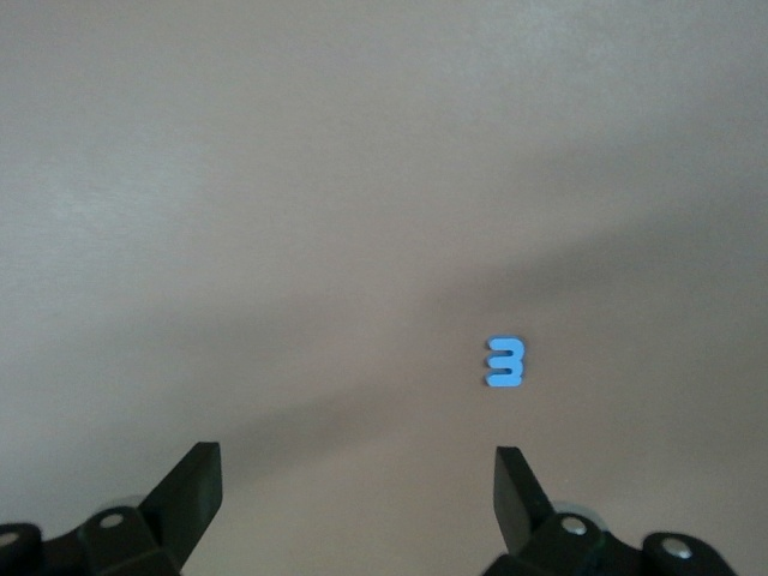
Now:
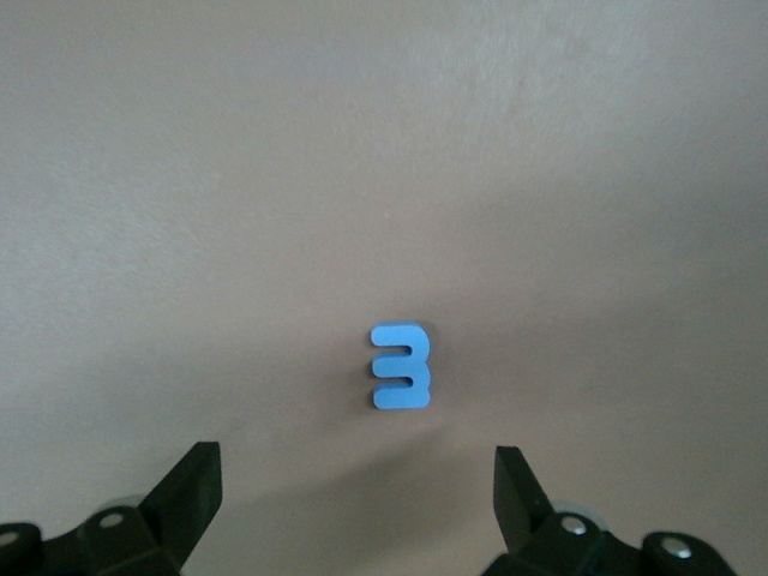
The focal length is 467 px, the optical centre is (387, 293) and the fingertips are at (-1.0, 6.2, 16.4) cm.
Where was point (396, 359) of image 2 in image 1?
[503, 358]
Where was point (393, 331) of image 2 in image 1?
[502, 342]
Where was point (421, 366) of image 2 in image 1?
[518, 362]
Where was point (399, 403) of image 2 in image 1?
[502, 383]
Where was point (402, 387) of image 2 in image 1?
[505, 374]
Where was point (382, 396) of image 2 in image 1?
[492, 378]
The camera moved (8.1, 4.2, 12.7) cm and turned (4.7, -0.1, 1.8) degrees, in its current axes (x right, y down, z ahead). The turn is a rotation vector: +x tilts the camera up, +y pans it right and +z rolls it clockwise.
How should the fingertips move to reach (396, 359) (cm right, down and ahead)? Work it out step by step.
Same point in image 1: (503, 358)
Lens distortion: small
Without the rotation = (503, 358) rotated by (-4.7, 0.1, -1.8) degrees = (508, 394)
Disparity in x = 508 − 396 = 112 px
Pixels from centre = 508 − 387 = 121 px
Depth = (focal length × move right − pixels from centre × move ahead) / disparity = (467 × 8.1 − 121 × 12.7) / 112 = (3782.7 − 1536.7) / 112 = 2246 / 112 = 20.1 cm
Right of the camera = (x − centre x) × depth / focal length = (396 − 387) × 20.1 / 467 = 0.4 cm
Down from the camera = (y − centre y) × depth / focal length = (359 − 293) × 20.1 / 467 = 2.8 cm
From the fingertips = (right, down, depth) − fingertips = (0.4, 2.8, 20.1) − (-1.0, 6.2, 16.4) = (1.4, -3.4, 3.7) cm
If I closed now, would that point be between the fingertips? no
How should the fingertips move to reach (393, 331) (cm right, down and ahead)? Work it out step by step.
Same point in image 1: (502, 342)
Lens distortion: small
Without the rotation = (502, 342) rotated by (-4.7, 0.1, -1.8) degrees = (506, 377)
Disparity in x = 506 − 393 = 113 px
Pixels from centre = 506 − 387 = 119 px
Depth = (focal length × move right − pixels from centre × move ahead) / disparity = (467 × 8.1 − 119 × 12.7) / 113 = (3782.7 − 1511.3) / 113 = 2271.4 / 113 = 20.1 cm
Right of the camera = (x − centre x) × depth / focal length = (393 − 387) × 20.1 / 467 = 0.3 cm
Down from the camera = (y − centre y) × depth / focal length = (331 − 293) × 20.1 / 467 = 1.6 cm
From the fingertips = (right, down, depth) − fingertips = (0.3, 1.6, 20.1) − (-1.0, 6.2, 16.4) = (1.3, -4.6, 3.7) cm
If I closed now, would that point be between the fingertips? no
